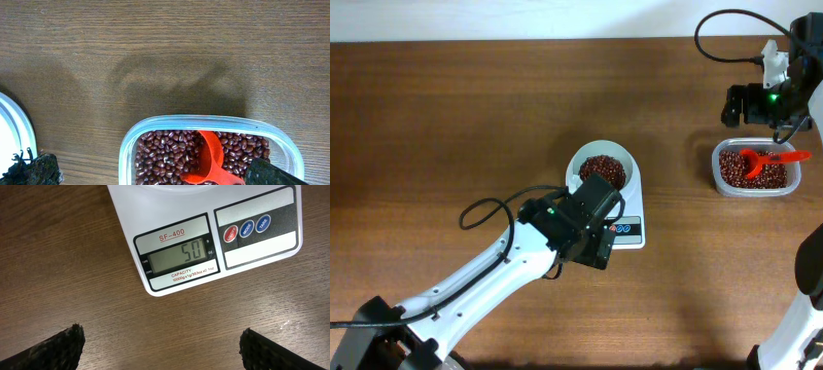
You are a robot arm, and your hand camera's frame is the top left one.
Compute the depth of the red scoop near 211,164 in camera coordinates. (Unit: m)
Estimated at 0.186 metres.
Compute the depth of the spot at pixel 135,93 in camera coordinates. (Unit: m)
Estimated at 0.248 metres.
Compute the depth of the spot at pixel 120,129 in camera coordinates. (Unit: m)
Estimated at 0.256 metres.
